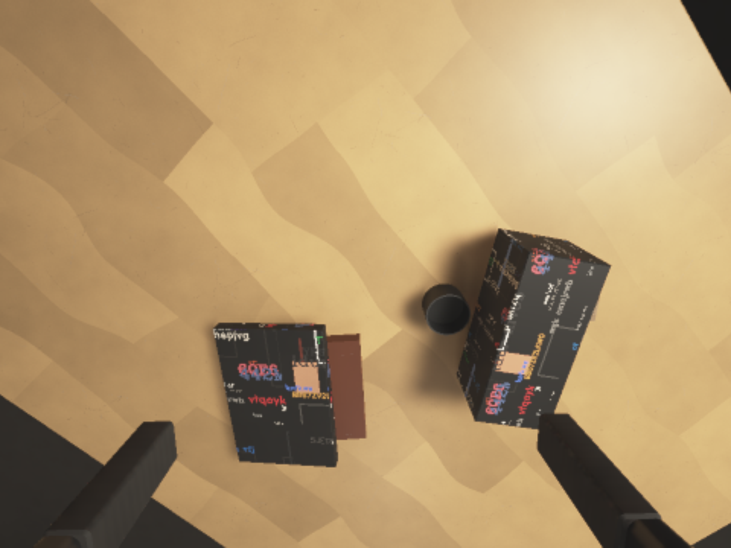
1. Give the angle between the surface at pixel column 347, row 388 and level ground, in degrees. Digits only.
0
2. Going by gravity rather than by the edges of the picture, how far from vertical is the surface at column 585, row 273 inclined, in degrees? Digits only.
90
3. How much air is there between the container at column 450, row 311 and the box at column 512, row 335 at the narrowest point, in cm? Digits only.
1
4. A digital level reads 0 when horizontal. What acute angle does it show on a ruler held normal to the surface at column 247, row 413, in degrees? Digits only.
81
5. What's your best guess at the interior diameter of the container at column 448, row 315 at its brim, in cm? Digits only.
3
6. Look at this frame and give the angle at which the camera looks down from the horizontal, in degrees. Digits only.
70
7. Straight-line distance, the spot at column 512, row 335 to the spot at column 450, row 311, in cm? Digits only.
6
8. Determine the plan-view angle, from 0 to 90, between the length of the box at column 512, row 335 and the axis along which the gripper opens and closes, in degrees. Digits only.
80
